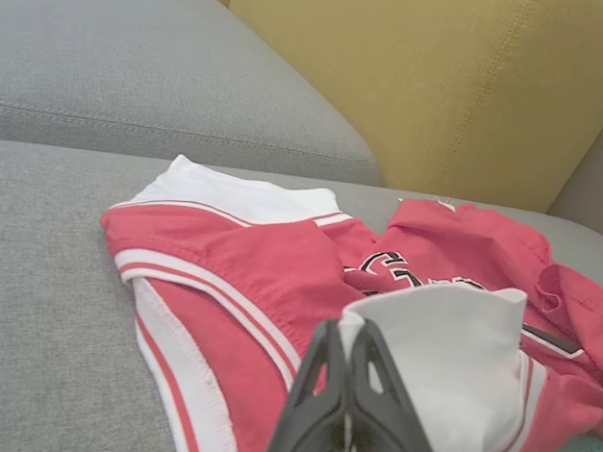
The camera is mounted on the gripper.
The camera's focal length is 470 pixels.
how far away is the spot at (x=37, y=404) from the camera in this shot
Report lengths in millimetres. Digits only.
170

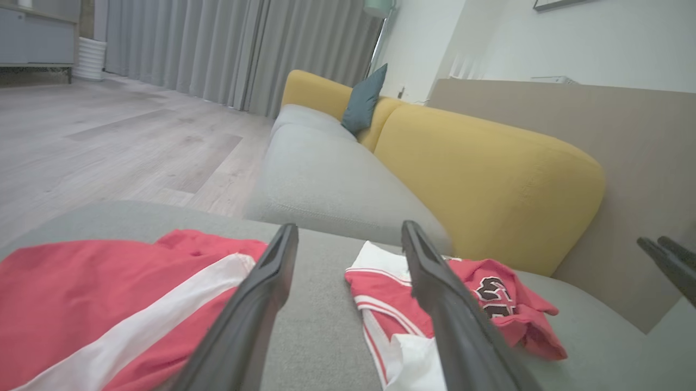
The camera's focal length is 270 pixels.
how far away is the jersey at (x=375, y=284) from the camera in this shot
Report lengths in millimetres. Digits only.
323

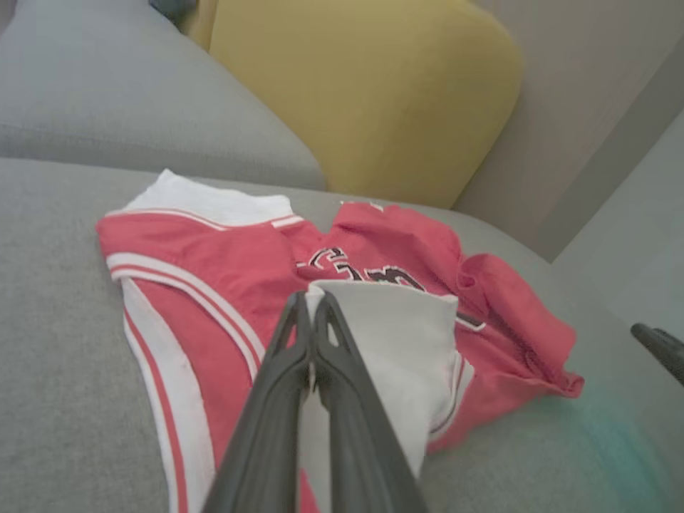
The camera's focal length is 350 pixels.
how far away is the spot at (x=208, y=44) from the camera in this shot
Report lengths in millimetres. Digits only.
1333

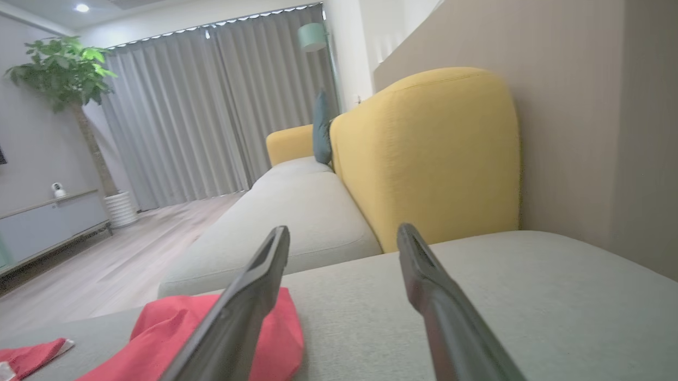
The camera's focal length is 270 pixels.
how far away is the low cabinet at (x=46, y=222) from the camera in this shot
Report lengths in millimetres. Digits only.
2026

